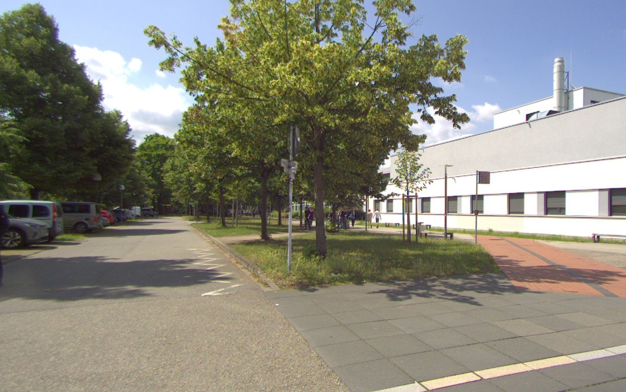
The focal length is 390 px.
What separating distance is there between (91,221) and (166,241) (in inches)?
514

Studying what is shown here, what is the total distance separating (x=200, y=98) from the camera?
30.0ft

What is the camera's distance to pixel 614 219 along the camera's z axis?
20.4m

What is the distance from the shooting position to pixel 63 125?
2859 centimetres

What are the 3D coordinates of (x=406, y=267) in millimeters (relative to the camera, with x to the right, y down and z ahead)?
(2051, 1506, 8430)

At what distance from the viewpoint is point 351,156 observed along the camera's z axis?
10055mm

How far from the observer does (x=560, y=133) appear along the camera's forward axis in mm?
25985

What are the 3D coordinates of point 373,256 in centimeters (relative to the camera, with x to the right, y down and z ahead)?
(160, 152, 1019)

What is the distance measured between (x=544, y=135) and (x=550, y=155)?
57.6 inches

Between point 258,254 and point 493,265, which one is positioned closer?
point 493,265

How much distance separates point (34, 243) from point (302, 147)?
1241 cm

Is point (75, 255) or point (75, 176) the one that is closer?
point (75, 255)

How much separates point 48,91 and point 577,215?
34.0 metres

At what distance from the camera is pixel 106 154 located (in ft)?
96.2

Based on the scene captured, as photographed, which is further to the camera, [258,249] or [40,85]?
[40,85]

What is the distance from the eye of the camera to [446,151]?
1491 inches

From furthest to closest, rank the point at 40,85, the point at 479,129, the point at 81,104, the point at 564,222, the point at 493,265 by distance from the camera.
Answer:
the point at 479,129 → the point at 81,104 → the point at 40,85 → the point at 564,222 → the point at 493,265

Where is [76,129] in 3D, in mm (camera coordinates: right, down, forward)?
(-16101, -4374, 28383)

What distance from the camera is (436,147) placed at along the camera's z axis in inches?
1555

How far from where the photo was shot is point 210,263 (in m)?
9.72

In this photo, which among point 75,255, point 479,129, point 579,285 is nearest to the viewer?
point 579,285

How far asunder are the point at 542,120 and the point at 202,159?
24173 millimetres

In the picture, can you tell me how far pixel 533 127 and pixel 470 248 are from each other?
2118 cm
